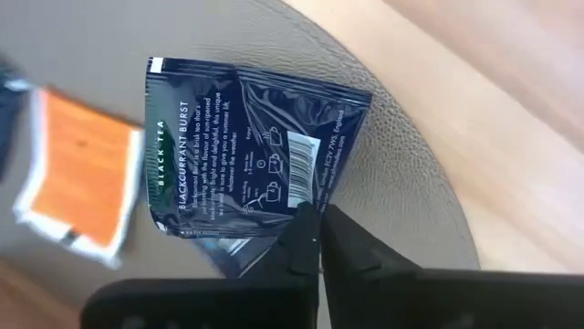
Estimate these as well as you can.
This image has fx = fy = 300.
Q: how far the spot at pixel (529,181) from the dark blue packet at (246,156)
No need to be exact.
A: Roughly 10 centimetres
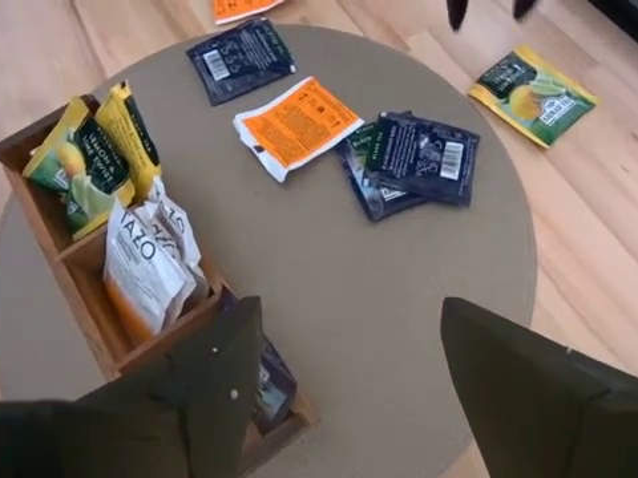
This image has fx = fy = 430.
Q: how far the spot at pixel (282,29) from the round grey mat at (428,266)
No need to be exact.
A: Roughly 24 centimetres
